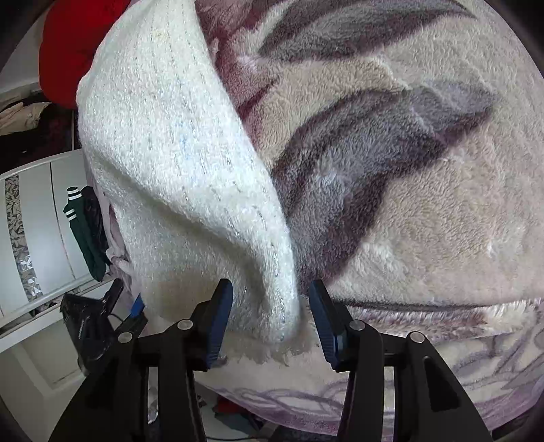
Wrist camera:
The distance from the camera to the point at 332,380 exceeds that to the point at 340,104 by 3.3 inches.
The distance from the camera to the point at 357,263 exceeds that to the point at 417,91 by 2.8 inches.
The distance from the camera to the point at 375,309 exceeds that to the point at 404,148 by 1.4 inches.
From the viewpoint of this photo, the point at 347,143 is 5.9 inches away.
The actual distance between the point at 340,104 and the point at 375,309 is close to 7.0 inches.
